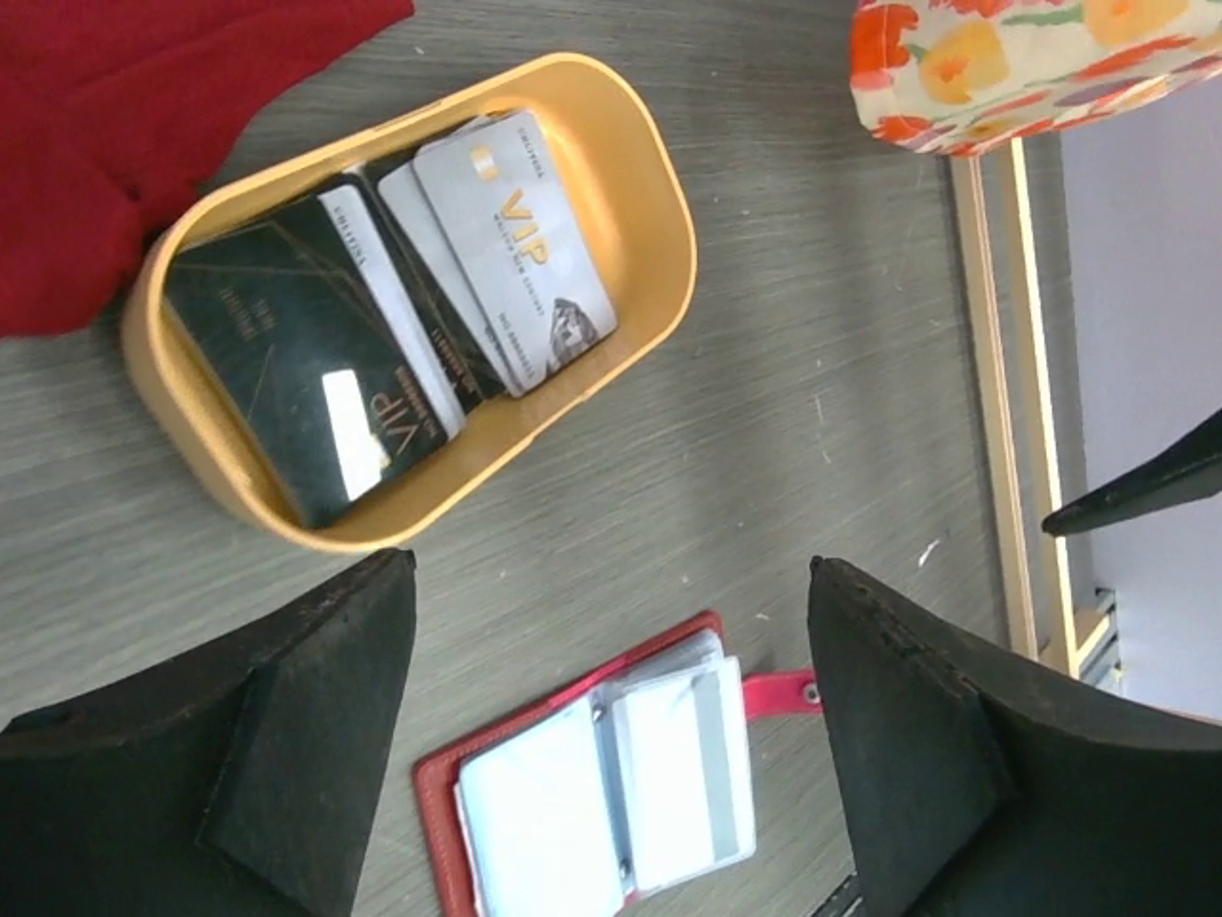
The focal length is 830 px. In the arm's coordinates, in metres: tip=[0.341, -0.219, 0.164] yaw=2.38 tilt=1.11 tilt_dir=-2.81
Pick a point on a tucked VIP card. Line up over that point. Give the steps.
Tucked VIP card: pixel (489, 182)
Where the gripper would land: (324, 540)
Gap right in the picture: about 0.054 m
Gap up in the picture: about 0.120 m
Picture right, in the arm's axes = (cos(yaw), sin(yaw)) = (cos(2.38), sin(2.38)) = (-0.724, 0.690)
Picture up, in the arm's axes = (-sin(yaw), cos(yaw)) = (-0.690, -0.724)
Move = gap right * picture right + gap up * picture up = 0.054 * (-0.724, 0.690) + 0.120 * (-0.690, -0.724) = (-0.122, -0.050) m
New position = tip + move = (0.341, -0.219) + (-0.122, -0.050) = (0.219, -0.269) m
Length of the move = sqrt((-0.122)^2 + (-0.050)^2) = 0.132 m
Lined up before the move (within 0.02 m)? 0.132 >= 0.02, so no
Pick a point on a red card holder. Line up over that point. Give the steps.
Red card holder: pixel (440, 765)
Where the gripper would land: (324, 540)
Gap right in the picture: about 0.050 m
Gap up in the picture: about -0.080 m
Picture right, in the arm's axes = (cos(yaw), sin(yaw)) = (cos(2.38), sin(2.38)) = (-0.724, 0.690)
Picture up, in the arm's axes = (-sin(yaw), cos(yaw)) = (-0.690, -0.724)
Move = gap right * picture right + gap up * picture up = 0.050 * (-0.724, 0.690) + (-0.080) * (-0.690, -0.724) = (0.019, 0.092) m
New position = tip + move = (0.341, -0.219) + (0.019, 0.092) = (0.360, -0.127) m
Length of the move = sqrt(0.019^2 + 0.092^2) = 0.094 m
Lined up before the move (within 0.02 m)? 0.094 >= 0.02, so no
